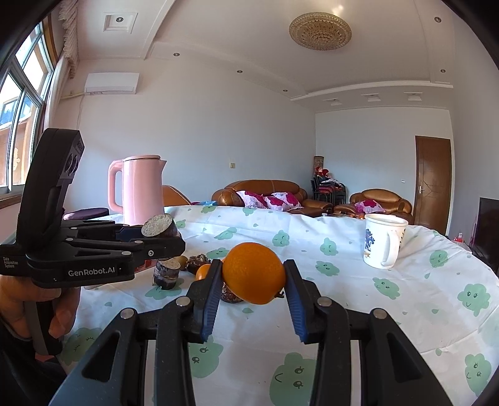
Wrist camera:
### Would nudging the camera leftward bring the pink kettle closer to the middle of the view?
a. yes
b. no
a

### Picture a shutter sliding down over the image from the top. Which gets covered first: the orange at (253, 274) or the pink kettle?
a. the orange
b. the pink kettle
b

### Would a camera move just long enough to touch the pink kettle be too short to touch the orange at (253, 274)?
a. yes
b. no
b

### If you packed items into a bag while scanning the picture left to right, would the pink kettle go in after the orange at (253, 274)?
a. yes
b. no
b

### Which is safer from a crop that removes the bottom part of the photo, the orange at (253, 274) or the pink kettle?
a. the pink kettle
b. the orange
a

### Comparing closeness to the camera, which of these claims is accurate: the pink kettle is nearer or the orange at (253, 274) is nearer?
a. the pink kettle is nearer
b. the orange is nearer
b

